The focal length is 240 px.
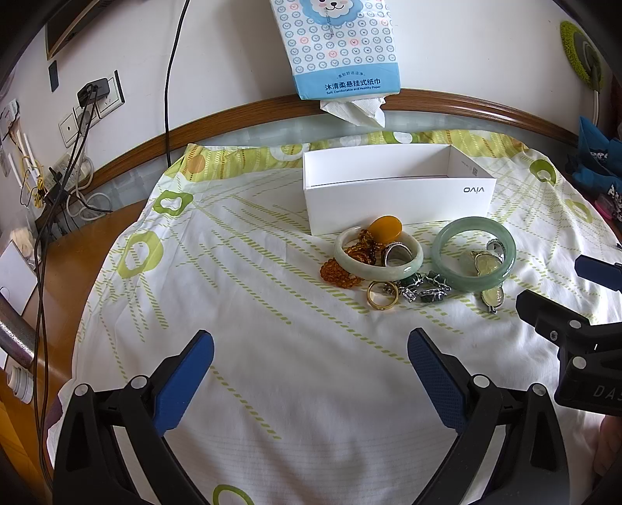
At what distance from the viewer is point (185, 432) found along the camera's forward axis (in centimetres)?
10.1

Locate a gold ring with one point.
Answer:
(382, 295)

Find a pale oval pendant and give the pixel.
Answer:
(493, 297)

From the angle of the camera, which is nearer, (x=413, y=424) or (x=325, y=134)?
(x=413, y=424)

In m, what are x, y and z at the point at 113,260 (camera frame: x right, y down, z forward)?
(-0.220, -0.003, 0.198)

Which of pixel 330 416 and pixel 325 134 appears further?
pixel 325 134

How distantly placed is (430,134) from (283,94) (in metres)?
0.258

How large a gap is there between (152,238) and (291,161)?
0.232 m

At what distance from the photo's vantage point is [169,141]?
0.338m

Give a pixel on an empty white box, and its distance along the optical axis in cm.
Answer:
(397, 202), 18.6 cm

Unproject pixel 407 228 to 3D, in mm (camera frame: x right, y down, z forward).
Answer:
(84, -31, 199)

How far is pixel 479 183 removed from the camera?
17.0 cm

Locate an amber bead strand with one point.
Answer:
(338,270)

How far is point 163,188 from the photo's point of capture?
11.35 inches

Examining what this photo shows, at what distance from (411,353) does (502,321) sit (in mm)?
83

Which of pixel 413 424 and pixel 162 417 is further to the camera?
pixel 413 424

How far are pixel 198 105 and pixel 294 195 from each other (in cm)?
28.8

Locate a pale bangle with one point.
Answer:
[379, 258]

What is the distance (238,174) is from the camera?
33.4 cm

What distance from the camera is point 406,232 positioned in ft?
0.644

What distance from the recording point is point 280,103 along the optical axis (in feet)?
1.032

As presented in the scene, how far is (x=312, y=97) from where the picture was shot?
27.6cm

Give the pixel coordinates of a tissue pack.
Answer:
[342,47]
